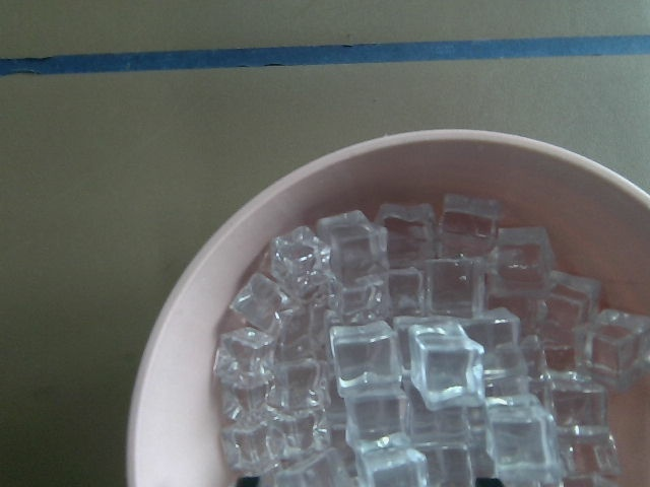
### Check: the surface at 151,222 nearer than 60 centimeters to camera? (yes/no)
Yes.

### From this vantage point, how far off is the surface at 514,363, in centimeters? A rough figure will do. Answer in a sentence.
The surface at 514,363 lies at roughly 19 centimeters from the camera.

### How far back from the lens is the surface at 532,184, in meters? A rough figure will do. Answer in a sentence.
In camera coordinates, the surface at 532,184 has a depth of 0.17 meters.

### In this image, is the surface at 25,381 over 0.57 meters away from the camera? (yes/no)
No.

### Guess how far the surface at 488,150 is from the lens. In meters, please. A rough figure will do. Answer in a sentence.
The surface at 488,150 appears at a camera distance of 0.15 meters.

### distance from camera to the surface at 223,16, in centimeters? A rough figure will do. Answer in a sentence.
The camera sees the surface at 223,16 at a depth of 25 centimeters.

